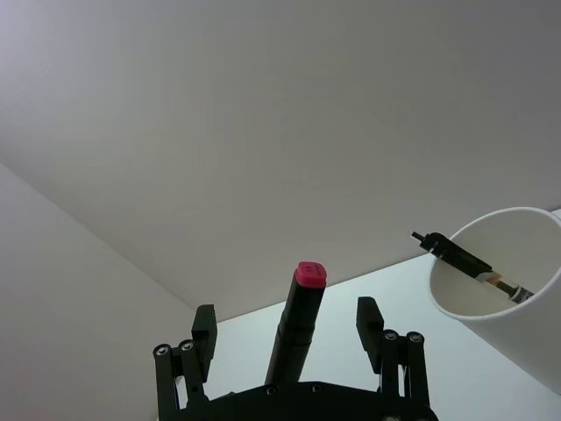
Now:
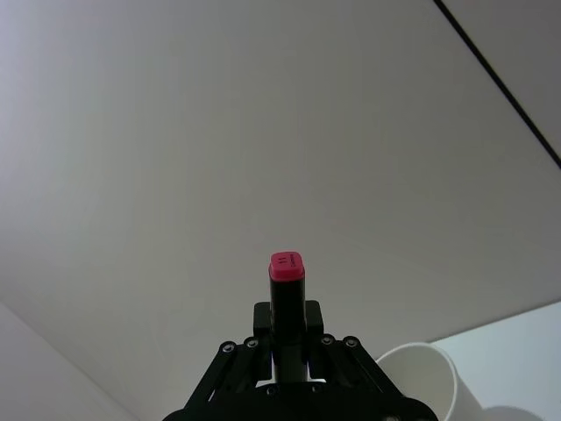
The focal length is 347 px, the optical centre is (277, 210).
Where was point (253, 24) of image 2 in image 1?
out of view
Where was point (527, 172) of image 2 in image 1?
out of view
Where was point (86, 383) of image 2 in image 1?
[151, 282]
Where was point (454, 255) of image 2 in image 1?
[548, 114]
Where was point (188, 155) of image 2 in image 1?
[226, 23]
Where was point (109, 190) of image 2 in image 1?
[146, 81]
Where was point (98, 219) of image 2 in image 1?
[140, 116]
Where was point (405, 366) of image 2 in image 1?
[488, 231]
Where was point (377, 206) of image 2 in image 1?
[454, 60]
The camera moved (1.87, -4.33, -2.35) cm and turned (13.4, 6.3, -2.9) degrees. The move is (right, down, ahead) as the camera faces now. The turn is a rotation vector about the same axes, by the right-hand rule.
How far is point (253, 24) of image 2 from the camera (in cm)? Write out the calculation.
Same point in image 1: out of view, so can't triangulate
Depth by eye ≈ 29.6 cm
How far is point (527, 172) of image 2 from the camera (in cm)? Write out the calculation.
Same point in image 1: out of view, so can't triangulate
Depth by eye ≈ 28.1 cm
